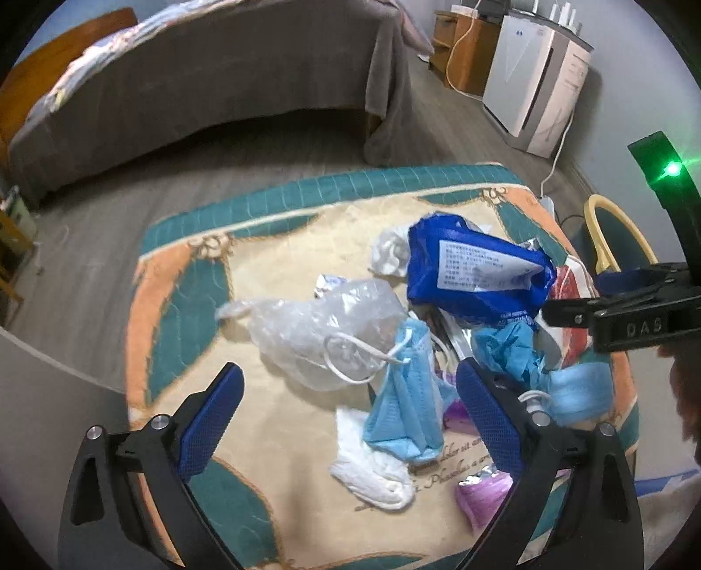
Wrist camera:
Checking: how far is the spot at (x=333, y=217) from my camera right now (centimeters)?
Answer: 26.3 centimeters.
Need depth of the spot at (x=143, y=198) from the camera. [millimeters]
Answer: Looks like 625 millimeters.
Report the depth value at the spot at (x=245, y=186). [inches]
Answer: Roughly 25.0 inches.
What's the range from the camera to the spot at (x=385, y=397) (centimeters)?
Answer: The depth is 14.9 centimeters.
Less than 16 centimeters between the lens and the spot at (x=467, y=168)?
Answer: No
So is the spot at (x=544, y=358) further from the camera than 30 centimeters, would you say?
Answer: No
